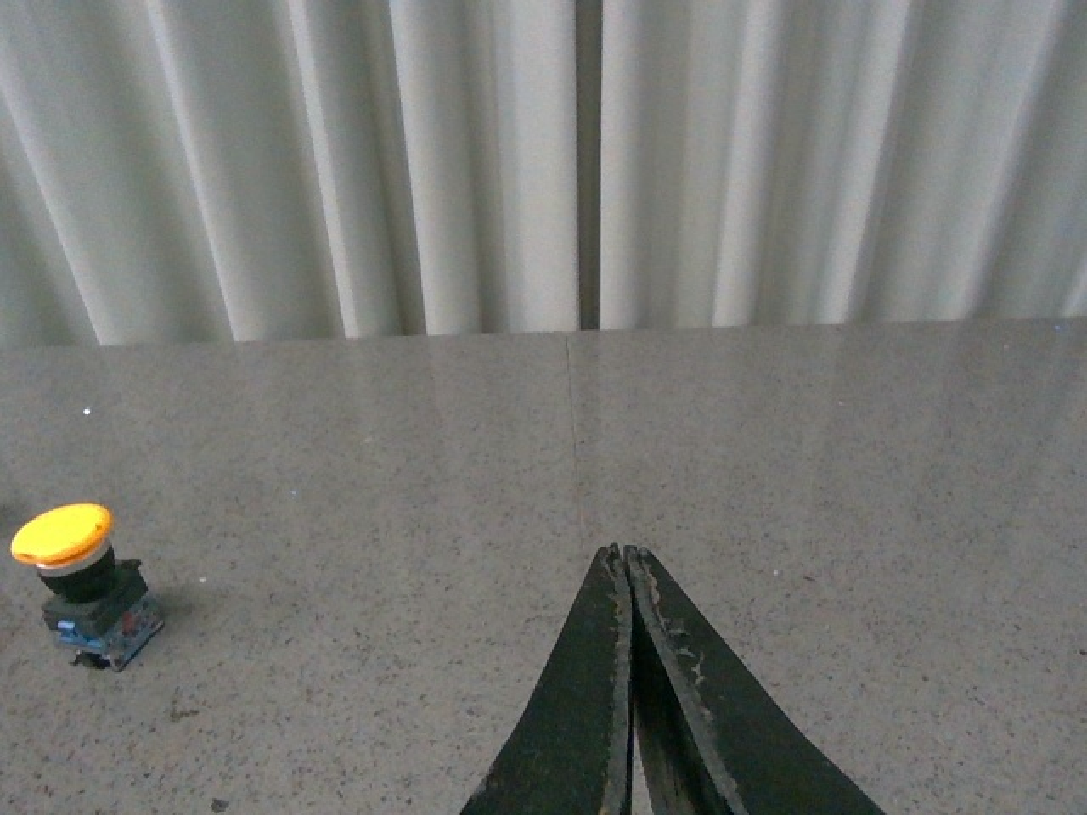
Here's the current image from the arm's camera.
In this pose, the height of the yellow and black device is 78 millimetres.
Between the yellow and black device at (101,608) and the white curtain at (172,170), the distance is 499 millimetres.
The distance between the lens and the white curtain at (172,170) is 659 millimetres.
